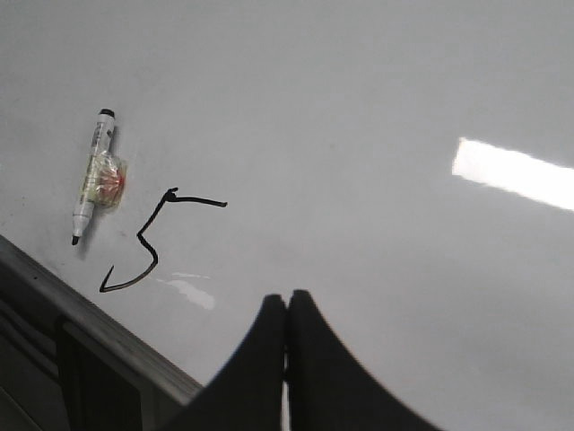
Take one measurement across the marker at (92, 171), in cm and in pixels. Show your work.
Actual size: about 12.8 cm
Opposite edges: (75, 244), (108, 110)
Apparent size = sqrt((108 - 75)^2 + (244 - 110)^2) = 138 px
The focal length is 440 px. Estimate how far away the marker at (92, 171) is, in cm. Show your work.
Distance = focal length * actual size / apparent size = 440 * 12.8 / 138 = 40.8 cm
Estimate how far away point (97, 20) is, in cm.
47.5
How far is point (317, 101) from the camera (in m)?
0.354
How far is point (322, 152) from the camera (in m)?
0.343
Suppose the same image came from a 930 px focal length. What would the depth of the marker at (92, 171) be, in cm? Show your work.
Distance = focal length * actual size / apparent size = 930 * 12.8 / 138 = 86.3 cm
